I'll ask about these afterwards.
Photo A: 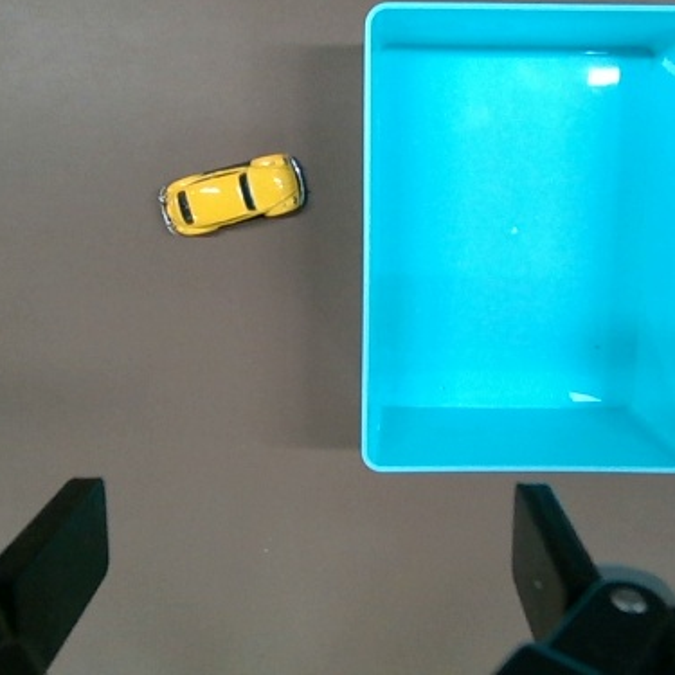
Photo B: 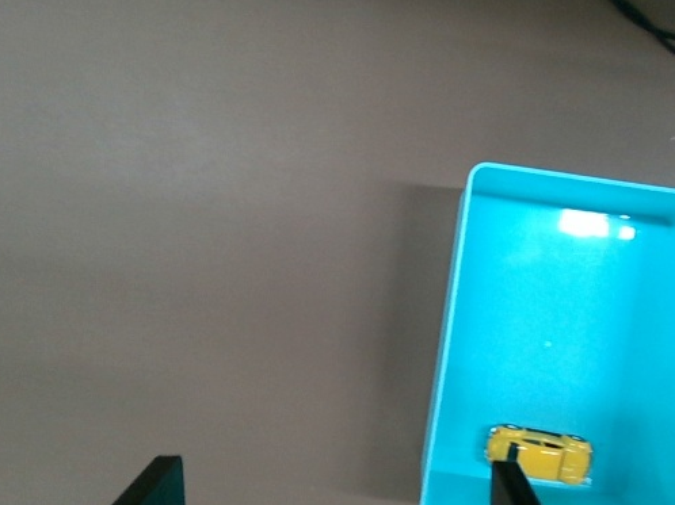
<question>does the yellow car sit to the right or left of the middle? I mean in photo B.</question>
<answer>right</answer>
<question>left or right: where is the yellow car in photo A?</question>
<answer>left</answer>
